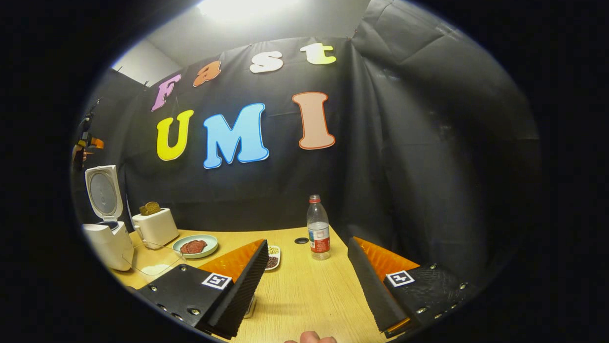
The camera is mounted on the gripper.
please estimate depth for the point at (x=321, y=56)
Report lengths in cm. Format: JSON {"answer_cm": 66.3}
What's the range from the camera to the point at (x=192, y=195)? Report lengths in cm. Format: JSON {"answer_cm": 64.2}
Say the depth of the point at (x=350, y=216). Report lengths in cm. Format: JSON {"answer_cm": 68.4}
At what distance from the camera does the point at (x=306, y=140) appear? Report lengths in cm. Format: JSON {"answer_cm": 64.0}
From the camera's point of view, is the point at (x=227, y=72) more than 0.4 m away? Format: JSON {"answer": true}
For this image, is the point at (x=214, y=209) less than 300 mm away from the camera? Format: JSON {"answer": false}
